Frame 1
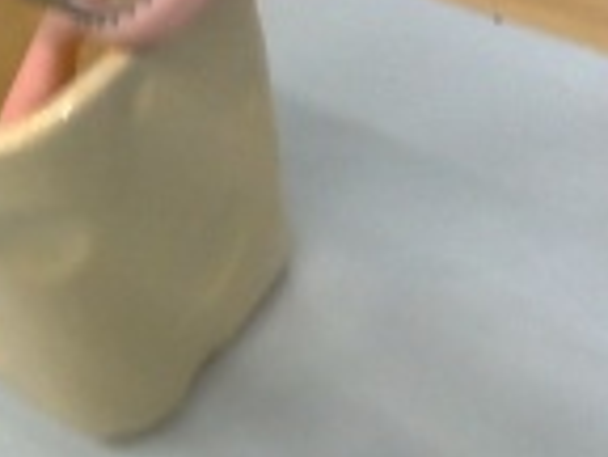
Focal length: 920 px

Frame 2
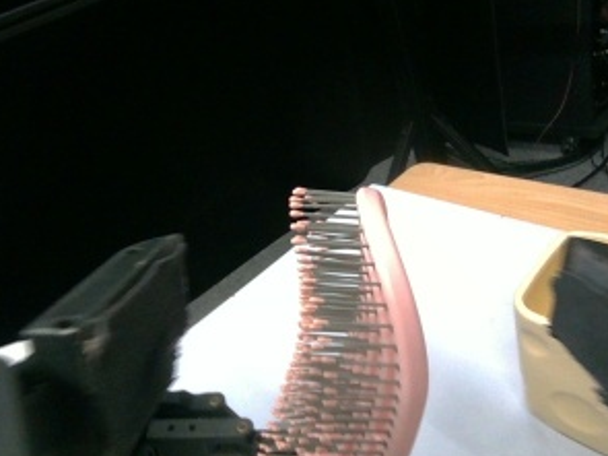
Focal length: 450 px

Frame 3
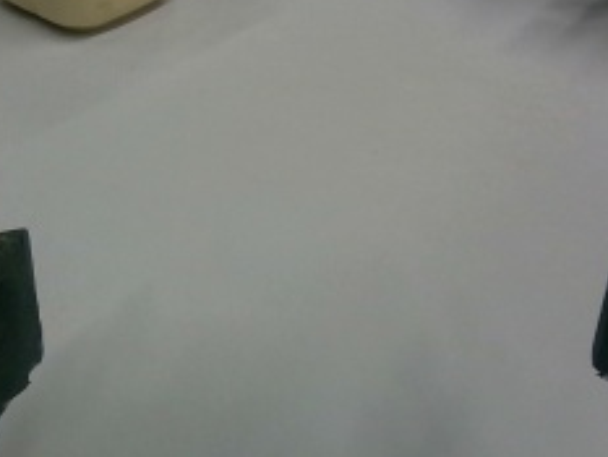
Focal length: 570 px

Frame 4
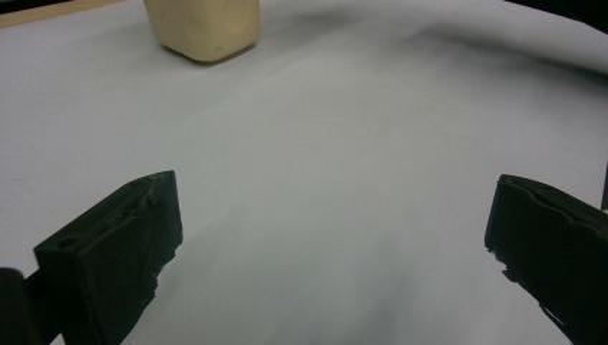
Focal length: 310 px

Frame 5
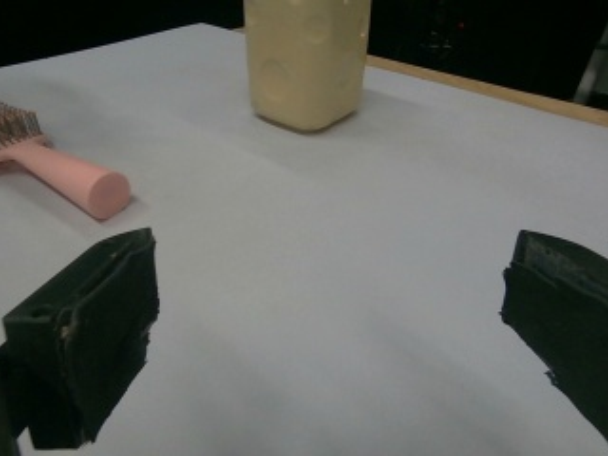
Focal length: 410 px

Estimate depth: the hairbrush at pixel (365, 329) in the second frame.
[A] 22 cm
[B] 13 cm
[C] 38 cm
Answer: [B] 13 cm
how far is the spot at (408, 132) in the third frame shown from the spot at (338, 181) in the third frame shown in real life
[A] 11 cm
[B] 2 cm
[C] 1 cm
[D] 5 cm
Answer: [D] 5 cm
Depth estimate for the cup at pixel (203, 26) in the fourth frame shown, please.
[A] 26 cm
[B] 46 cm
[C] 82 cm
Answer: [A] 26 cm
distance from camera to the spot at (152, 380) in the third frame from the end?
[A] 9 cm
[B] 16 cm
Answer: [B] 16 cm
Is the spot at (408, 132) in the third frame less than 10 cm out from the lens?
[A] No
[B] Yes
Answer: [A] No
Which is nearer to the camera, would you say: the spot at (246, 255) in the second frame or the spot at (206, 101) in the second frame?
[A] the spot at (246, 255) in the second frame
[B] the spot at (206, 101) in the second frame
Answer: [B] the spot at (206, 101) in the second frame
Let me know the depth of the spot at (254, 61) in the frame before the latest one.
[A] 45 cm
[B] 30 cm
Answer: [B] 30 cm
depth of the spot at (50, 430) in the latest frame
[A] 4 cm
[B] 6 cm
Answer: [B] 6 cm
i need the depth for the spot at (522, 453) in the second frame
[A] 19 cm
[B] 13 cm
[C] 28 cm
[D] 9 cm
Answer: [C] 28 cm
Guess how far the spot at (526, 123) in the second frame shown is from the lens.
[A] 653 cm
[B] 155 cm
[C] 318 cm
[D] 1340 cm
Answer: [B] 155 cm
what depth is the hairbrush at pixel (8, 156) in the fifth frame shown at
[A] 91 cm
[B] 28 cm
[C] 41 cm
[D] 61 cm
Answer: [B] 28 cm
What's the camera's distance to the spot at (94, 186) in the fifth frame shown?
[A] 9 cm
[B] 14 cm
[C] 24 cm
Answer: [C] 24 cm
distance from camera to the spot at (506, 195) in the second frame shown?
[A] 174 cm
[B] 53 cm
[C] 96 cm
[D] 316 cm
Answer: [B] 53 cm
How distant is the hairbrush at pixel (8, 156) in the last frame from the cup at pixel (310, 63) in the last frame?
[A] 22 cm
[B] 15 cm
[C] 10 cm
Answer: [A] 22 cm
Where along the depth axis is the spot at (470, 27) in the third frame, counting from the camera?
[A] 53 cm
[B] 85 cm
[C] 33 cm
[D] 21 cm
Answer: [C] 33 cm
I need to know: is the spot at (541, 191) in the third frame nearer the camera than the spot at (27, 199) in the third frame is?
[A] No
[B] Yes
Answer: [A] No
